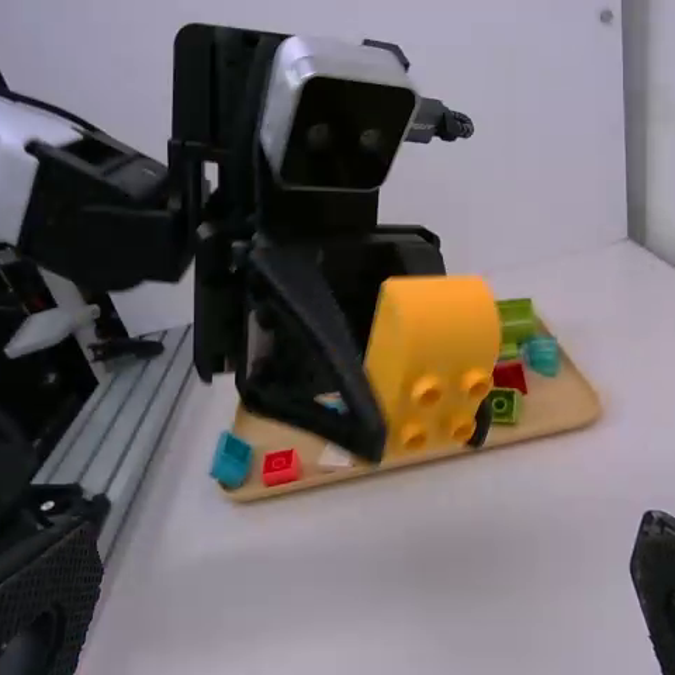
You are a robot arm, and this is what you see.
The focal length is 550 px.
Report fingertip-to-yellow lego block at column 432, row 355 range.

about 0.060 meters

